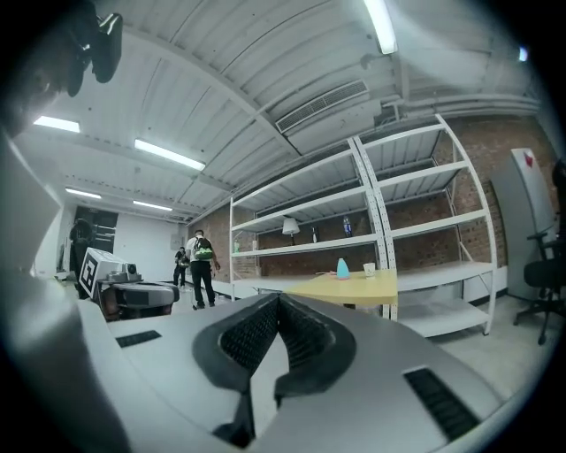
In camera coordinates, point (174, 188) has a depth of 294 cm.
The picture puts point (348, 168) at a depth of 134 cm.
A straight line from point (268, 149) to point (279, 227) would be 141 cm long.
The camera is separated from point (386, 263) by 80 cm.
From the lens, point (271, 203) is about 214 cm away.
From the viewpoint of this photo, point (365, 137) is 154 cm away.
The camera is separated from point (279, 227) by 214 cm.
